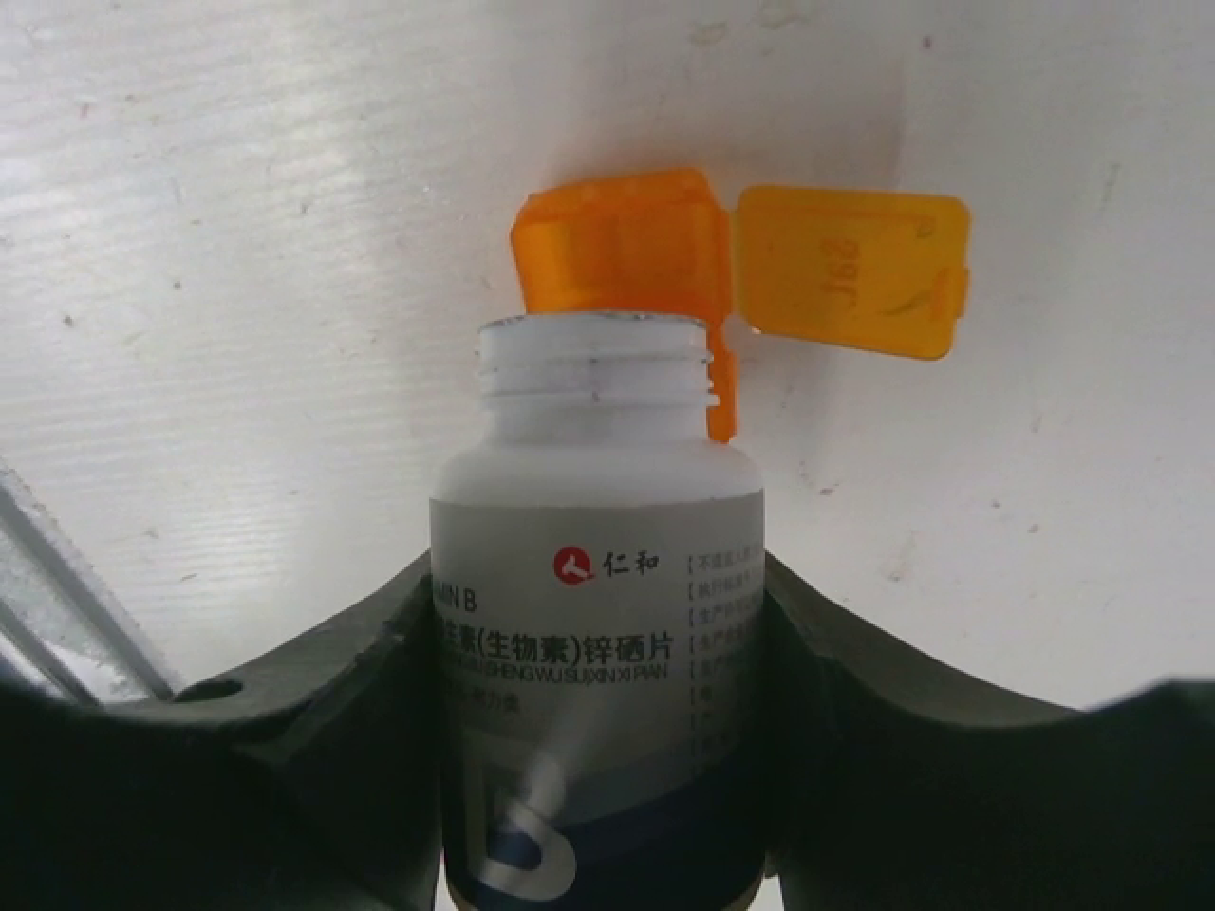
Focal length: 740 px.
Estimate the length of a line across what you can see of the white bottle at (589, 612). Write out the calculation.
True size: about 4.5 cm
Edge pixels: (437, 612), (758, 612)
Size in the image = 758 - 437 = 321 px
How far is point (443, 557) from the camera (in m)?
0.102
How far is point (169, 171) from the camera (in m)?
0.147
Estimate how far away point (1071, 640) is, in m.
0.236
